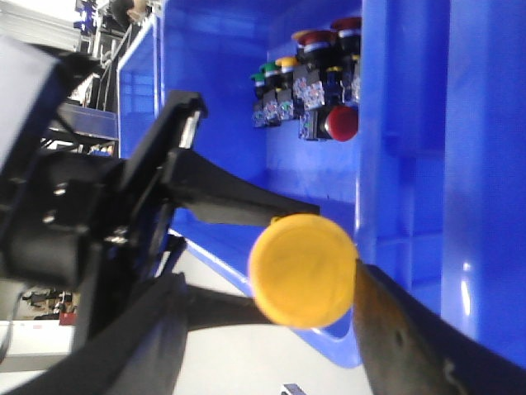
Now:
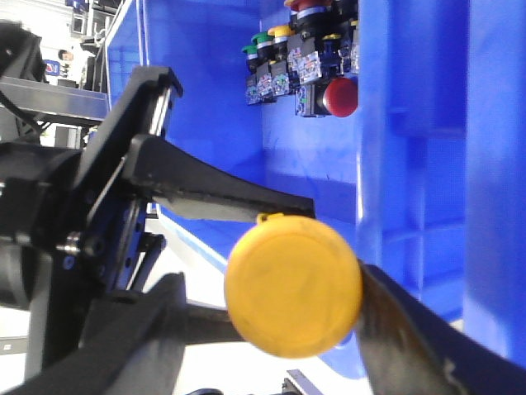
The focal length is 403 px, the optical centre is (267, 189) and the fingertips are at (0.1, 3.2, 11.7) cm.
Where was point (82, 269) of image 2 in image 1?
[119, 261]
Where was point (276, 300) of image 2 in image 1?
[289, 278]
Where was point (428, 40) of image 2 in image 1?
[417, 76]
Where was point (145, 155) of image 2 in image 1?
[181, 164]
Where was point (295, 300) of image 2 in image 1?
[306, 281]
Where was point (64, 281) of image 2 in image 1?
[106, 269]
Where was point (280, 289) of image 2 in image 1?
[293, 270]
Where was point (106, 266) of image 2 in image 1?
[139, 259]
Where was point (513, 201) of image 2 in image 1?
[480, 209]
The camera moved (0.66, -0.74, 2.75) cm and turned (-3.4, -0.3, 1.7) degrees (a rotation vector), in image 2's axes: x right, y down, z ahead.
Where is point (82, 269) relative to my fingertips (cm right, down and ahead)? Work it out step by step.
Match in image 1: (119, 261)
Lens distortion: small
With the camera's turn undone = (119, 261) rotated by (3.4, 0.3, -1.7) degrees = (125, 241)
Parallax in x = 125 - 82 = 43 px
Pixels from centre = 125 - 267 = -142 px
Depth = (focal length · move right - pixels from centre · move ahead) / parallax = (403 · 0.66 - (-142) · 2.75) / 43 = (265.98 - (-390.5)) / 43 = 656.48 / 43 = 15.3 cm
Right of the camera = (x - centre x) · depth / focal length = (82 - 267) · 15.3 / 403 = -7.0 cm
Down from the camera = (y - centre y) · depth / focal length = (269 - 189) · 15.3 / 403 = 3.0 cm
Offset = (right, down, depth) - fingertips = (-7.0, 3.0, 15.3) - (0.1, 3.2, 11.7) = (-7.1, -0.2, 3.6) cm
Between the fingers? no
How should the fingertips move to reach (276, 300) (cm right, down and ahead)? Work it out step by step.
Match in image 1: (289, 278)
Lens distortion: small
With the camera's turn undone = (289, 278) rotated by (3.4, 0.3, -1.7) degrees = (293, 253)
Parallax in y = 253 - 300 = -47 px
Pixels from centre = 253 - 189 = 64 px
Depth = (focal length · move down - pixels from centre · move ahead) / parallax = (403 · (-0.74) - 64 · 2.75) / (-47) = (-298.22 - 176) / (-47) = -474.22 / (-47) = 10.1 cm
Right of the camera = (x - centre x) · depth / focal length = (276 - 267) · 10.1 / 403 = 0.2 cm
Down from the camera = (y - centre y) · depth / focal length = (300 - 189) · 10.1 / 403 = 2.8 cm
Offset = (right, down, depth) - fingertips = (0.2, 2.8, 10.1) - (0.1, 3.2, 11.7) = (0.1, -0.4, -1.6) cm
Between the fingers? yes
